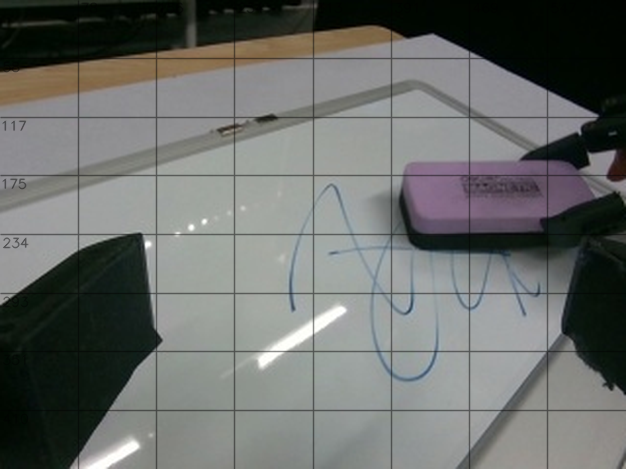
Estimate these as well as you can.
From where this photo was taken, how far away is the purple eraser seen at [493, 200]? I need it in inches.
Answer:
9.6
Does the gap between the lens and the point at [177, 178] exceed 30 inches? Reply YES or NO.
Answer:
NO.
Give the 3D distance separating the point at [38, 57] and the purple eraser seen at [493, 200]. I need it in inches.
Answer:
74.1
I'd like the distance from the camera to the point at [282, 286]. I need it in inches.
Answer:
8.6
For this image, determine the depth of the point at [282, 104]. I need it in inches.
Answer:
14.6
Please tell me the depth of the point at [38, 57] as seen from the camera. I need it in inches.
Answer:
62.8
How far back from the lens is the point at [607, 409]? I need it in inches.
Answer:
7.7
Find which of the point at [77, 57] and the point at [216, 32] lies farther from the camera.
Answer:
point at [216, 32]
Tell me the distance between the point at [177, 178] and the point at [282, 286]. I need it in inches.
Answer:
4.1
